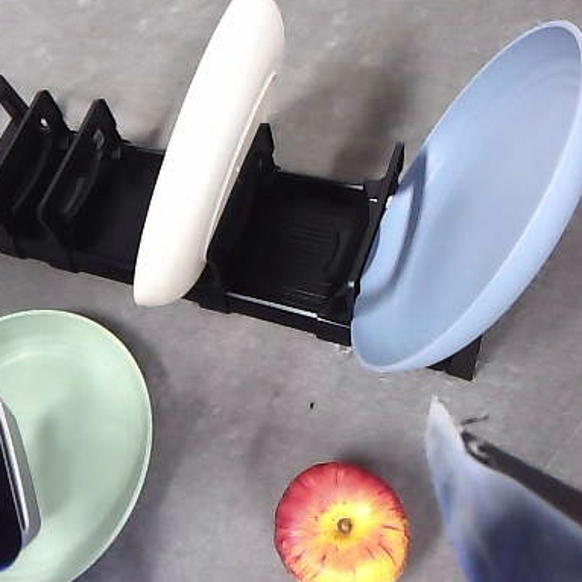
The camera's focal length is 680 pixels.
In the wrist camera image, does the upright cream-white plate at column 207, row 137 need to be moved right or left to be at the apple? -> right
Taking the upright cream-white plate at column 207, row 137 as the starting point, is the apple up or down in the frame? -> down
